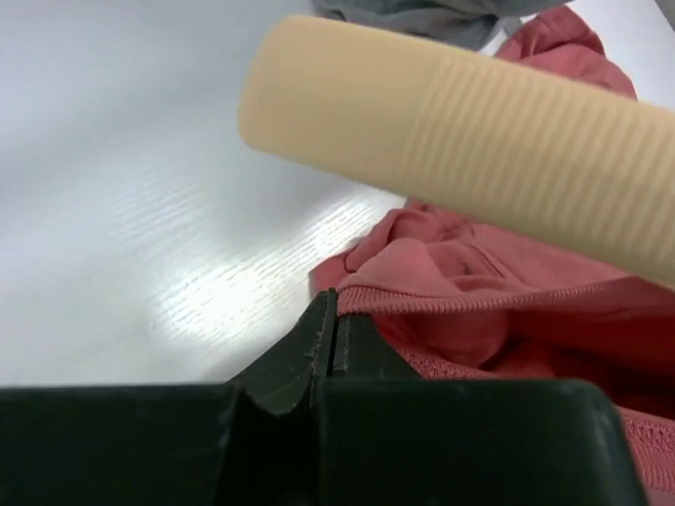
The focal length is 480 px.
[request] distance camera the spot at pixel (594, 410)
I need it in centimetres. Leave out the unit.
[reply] 3.3
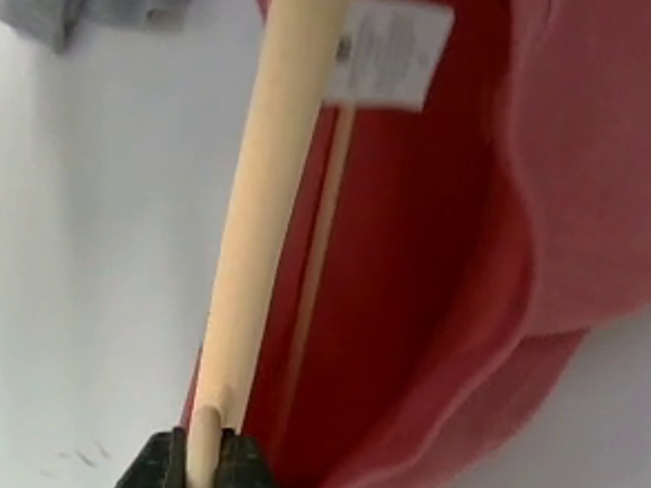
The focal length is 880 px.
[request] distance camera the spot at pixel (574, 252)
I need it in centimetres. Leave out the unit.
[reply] 33.2
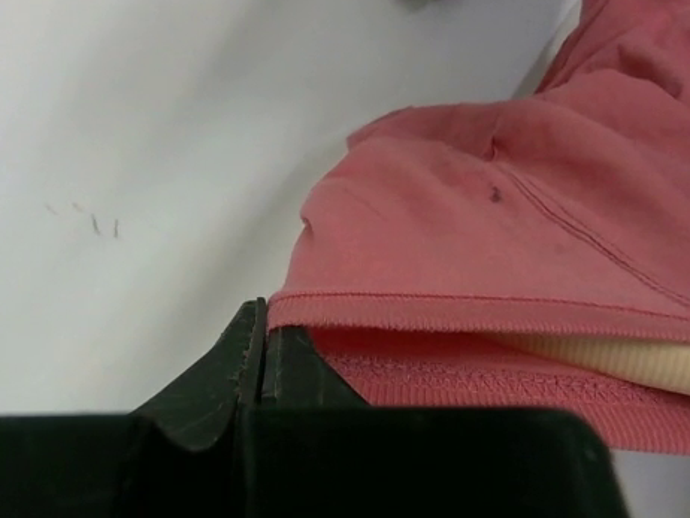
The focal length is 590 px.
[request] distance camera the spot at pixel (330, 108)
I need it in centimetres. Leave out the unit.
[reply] 43.8
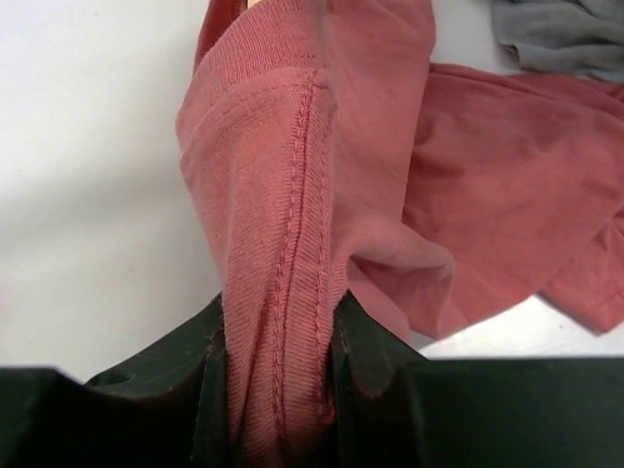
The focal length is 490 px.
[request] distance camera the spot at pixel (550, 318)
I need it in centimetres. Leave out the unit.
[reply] 40.1
